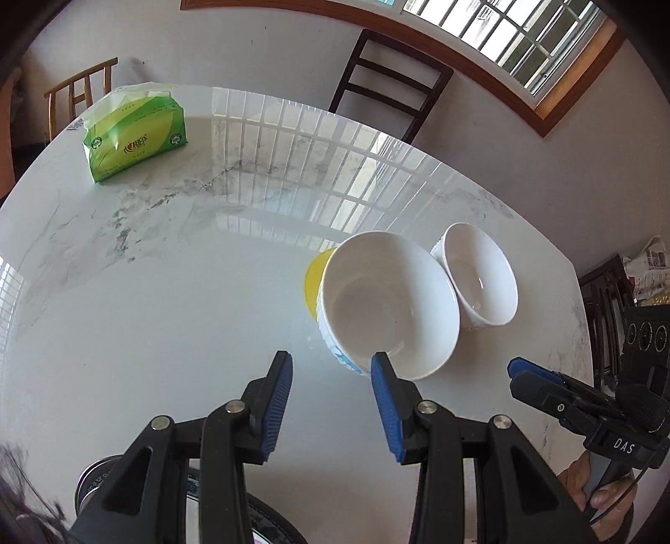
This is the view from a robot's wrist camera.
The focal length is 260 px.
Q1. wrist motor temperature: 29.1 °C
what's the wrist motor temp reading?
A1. The wrist motor is at 29.1 °C.

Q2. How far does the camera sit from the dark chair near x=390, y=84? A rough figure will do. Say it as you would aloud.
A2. sixty-eight centimetres

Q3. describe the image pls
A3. A wrist-view shot of a glossy marble-look table with two white bowls, a green tissue pack and black grippers with blue pads in front, plus chairs and a window behind.

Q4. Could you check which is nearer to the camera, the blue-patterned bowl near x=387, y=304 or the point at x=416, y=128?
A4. the blue-patterned bowl near x=387, y=304

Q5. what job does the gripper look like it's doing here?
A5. It looks like it's handling or arranging the white bowls on the table.

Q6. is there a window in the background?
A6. yes, at the top right

